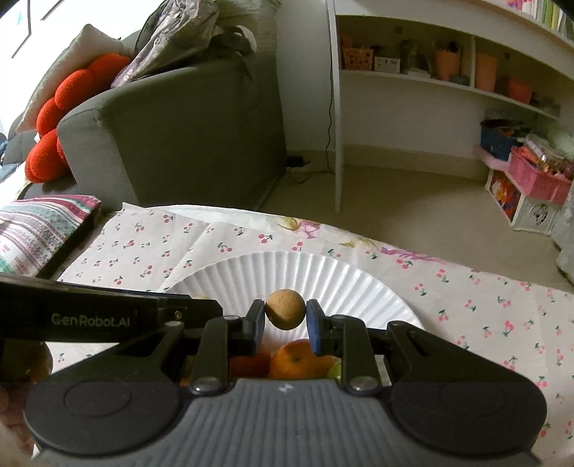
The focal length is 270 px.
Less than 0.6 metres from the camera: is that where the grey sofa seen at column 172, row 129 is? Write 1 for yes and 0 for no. 1
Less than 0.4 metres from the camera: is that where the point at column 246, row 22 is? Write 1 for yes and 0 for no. 0
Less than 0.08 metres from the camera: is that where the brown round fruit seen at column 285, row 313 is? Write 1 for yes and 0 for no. 0
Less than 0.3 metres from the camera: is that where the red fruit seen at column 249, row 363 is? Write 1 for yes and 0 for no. 1
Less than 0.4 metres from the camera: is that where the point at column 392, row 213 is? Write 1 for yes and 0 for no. 0
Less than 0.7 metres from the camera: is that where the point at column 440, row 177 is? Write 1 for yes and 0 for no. 0
